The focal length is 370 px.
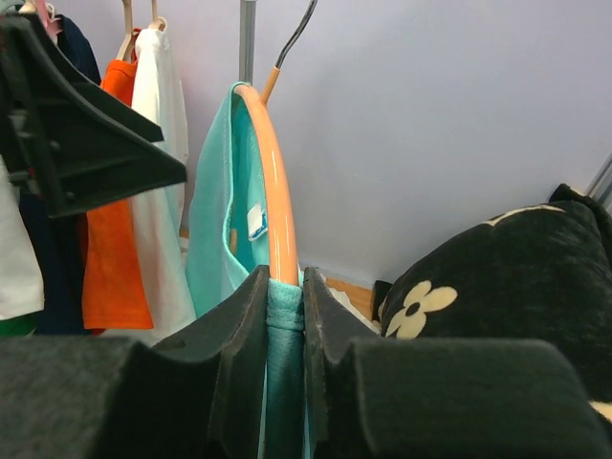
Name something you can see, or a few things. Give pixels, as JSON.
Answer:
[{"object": "teal cloth", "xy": [215, 240]}, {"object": "hanger", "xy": [277, 191]}]

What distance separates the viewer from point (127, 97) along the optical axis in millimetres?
392

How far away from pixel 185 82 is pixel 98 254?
49.2 centimetres

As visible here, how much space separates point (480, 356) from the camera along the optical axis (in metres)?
0.033

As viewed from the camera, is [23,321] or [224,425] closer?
[224,425]

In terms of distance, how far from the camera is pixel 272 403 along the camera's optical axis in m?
0.112

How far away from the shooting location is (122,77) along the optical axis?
385mm

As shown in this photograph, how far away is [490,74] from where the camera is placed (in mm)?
573

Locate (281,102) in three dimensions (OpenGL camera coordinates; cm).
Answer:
(-4.0, 23.3, -69.5)

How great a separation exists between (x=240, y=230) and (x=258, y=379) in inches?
5.65

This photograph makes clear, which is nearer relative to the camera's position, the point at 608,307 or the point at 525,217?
the point at 608,307

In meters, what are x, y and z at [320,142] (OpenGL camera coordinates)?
(0.034, 0.163, -0.712)

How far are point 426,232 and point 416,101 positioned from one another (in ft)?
0.851

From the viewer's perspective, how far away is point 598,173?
59.6 centimetres

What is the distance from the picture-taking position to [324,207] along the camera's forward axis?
0.785 m

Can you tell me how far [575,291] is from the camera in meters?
0.393

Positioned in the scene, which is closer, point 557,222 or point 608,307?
point 608,307

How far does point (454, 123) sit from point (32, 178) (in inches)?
23.63
